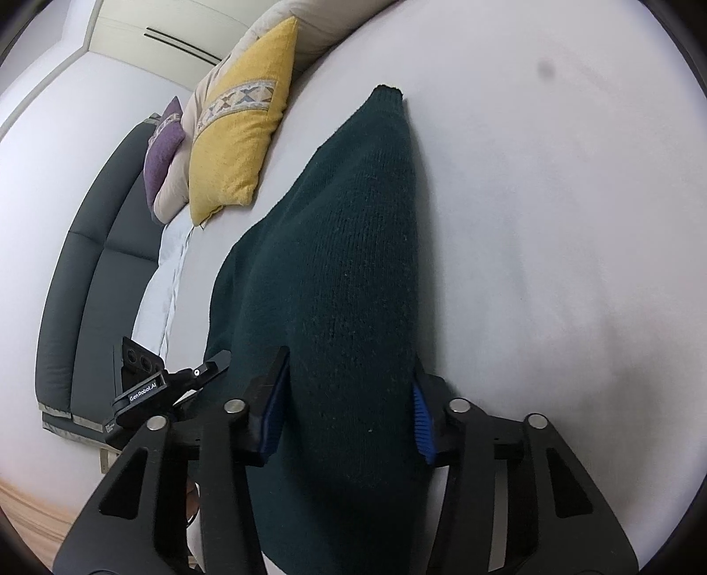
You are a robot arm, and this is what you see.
[INFO] front-most of the spot at (543, 331), the purple cushion @ (161, 146): spot at (543, 331)
[INFO] distance from camera to the spot at (330, 59) (metres): 0.38
[INFO] the spot at (546, 391) depth estimate (metres): 0.07
[INFO] the purple cushion @ (161, 146) to the spot at (543, 331) straight line (metres): 1.21
[INFO] camera-to-spot at (144, 269) distance (metres): 1.18
[INFO] depth reading for the spot at (446, 106) (metres): 0.14
[INFO] the spot at (377, 72) distance from viewpoint (metres): 0.22
